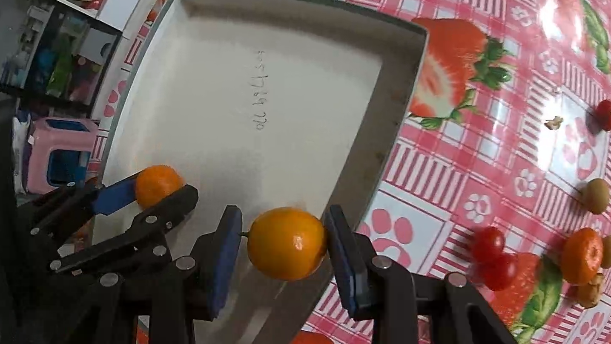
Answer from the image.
To place the white tray seen at (272, 97) at the tangerine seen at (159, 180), which direction across the image would it travel, left or right?

left

To get to the yellow fruit seen at (287, 240), what vertical direction in the photo does the tangerine need to move in?

down

The tangerine is the goal: which vertical direction on screen gets the white tray seen at (272, 97) there?

down

The white tray seen at (272, 97) stays where it is. Does the cherry tomato seen at (488, 244) need to move up or down in the image to get there?

up

The yellow fruit seen at (287, 240) is where the tangerine has to end up. Which way does it move, left or right?

right

Getting the cherry tomato seen at (488, 244) to the white tray seen at (272, 97) means moving it which way on screen, right or left?

left

Is the white tray seen at (272, 97) supposed to come closer to the camera or go farther from the camera to get to the cherry tomato seen at (488, 244)?

closer

